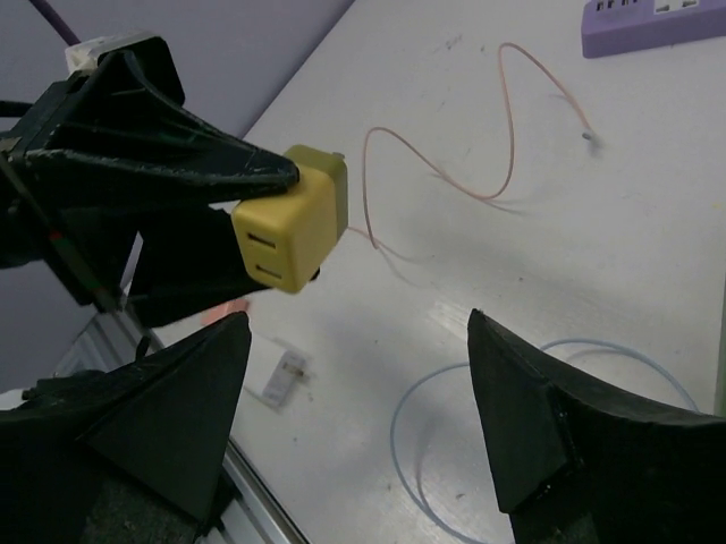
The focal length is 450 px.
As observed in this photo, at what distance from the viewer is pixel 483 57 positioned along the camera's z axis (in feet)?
1.72

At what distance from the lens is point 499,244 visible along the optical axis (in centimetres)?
40.7

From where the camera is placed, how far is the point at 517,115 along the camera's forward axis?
1.520 feet

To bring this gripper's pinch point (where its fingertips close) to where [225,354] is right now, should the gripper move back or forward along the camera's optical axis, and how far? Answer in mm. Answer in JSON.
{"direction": "back", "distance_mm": 23}

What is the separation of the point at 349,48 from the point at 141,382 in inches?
26.79

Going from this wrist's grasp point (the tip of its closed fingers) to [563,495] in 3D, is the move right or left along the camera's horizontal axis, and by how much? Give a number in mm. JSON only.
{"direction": "right", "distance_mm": 37}

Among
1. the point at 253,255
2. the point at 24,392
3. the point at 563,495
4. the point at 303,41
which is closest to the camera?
the point at 563,495

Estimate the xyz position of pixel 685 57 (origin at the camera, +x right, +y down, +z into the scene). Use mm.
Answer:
(288, -195, 404)

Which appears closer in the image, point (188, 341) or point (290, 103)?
point (188, 341)

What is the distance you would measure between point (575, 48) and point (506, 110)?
0.319ft

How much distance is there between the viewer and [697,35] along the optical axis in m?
0.40

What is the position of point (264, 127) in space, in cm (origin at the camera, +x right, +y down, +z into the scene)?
(-16.3, -21.7, 67.6)

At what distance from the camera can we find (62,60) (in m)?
0.51

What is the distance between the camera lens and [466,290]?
0.40m

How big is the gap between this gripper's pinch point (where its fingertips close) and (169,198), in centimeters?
7.7

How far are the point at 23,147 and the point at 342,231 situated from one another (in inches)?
4.33

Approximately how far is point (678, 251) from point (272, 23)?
24.18 inches

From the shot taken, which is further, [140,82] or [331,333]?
[331,333]

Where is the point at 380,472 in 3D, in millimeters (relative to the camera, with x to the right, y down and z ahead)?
(7, 167, 365)

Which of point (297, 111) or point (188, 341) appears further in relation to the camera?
point (297, 111)

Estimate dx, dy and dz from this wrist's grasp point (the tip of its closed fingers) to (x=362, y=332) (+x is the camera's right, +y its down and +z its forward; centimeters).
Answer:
(-0.4, 4.3, 28.4)

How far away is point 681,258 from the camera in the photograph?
332mm

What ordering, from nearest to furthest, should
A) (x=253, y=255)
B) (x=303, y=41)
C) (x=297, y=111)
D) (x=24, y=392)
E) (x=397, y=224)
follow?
1. (x=253, y=255)
2. (x=24, y=392)
3. (x=397, y=224)
4. (x=297, y=111)
5. (x=303, y=41)

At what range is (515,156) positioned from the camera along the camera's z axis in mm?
442

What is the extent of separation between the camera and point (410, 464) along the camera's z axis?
35.7 cm

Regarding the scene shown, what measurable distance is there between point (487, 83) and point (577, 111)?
0.12m

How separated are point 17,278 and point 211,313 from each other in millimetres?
278
